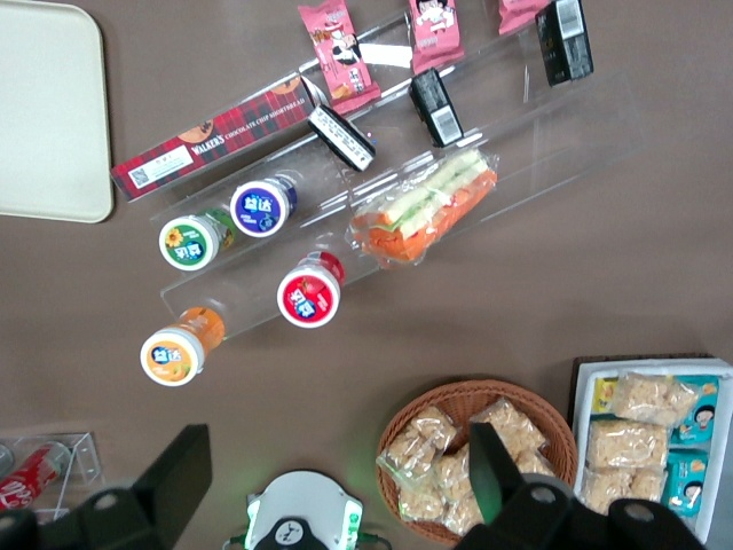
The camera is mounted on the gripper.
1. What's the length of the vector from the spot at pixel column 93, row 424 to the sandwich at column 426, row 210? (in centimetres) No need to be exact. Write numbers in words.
sixty-seven centimetres
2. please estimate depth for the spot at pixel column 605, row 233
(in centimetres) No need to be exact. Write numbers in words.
sixty centimetres
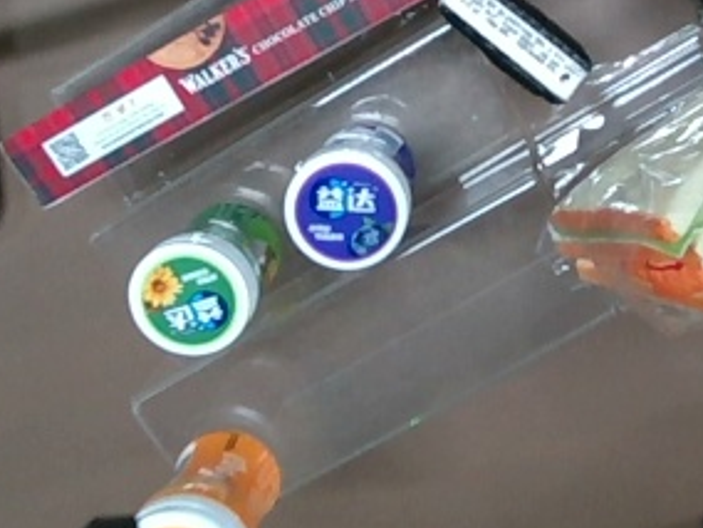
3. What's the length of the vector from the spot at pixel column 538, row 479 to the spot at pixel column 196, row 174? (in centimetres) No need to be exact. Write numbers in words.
thirty centimetres
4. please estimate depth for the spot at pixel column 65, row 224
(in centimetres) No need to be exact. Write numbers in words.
sixty-three centimetres
